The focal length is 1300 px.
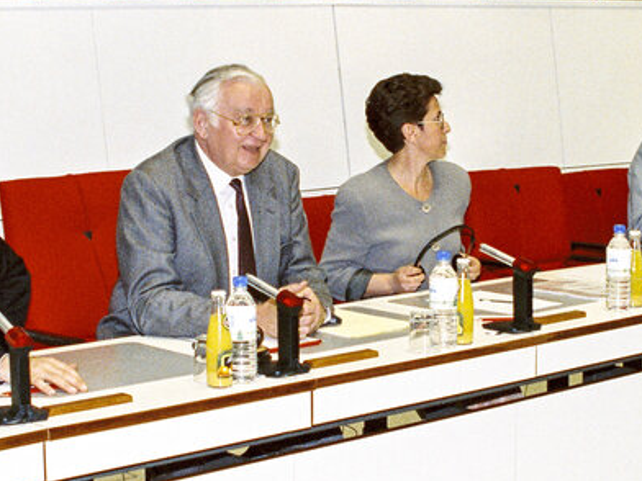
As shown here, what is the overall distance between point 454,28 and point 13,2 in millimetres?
2019

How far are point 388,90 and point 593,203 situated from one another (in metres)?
1.98

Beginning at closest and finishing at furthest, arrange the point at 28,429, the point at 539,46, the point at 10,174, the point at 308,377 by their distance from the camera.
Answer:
the point at 28,429 → the point at 308,377 → the point at 10,174 → the point at 539,46

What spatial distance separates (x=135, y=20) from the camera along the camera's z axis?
189 inches

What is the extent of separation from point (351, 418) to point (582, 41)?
384cm

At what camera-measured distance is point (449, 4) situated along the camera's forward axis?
5675mm

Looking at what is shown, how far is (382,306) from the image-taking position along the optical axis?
3400 mm

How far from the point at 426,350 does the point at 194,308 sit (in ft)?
1.86

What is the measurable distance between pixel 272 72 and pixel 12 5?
3.54 feet

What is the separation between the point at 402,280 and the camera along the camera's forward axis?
3687mm

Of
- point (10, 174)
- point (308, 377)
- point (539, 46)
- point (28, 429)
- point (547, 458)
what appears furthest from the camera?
point (539, 46)

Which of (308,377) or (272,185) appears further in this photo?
(272,185)

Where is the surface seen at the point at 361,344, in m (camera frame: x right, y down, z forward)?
(0.09, 0.23, 2.92)

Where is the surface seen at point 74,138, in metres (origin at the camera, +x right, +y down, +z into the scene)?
(-0.87, -0.36, 4.63)

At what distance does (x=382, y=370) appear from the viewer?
274 centimetres

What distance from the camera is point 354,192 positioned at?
153 inches

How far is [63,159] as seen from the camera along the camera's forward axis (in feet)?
15.1

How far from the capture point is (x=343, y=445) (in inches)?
105

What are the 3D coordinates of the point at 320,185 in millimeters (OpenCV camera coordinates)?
(-3, -221, 5252)

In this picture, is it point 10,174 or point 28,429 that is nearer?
point 28,429

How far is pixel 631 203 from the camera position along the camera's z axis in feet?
15.3

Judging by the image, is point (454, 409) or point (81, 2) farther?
point (81, 2)

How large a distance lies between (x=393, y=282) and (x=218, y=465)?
134 centimetres
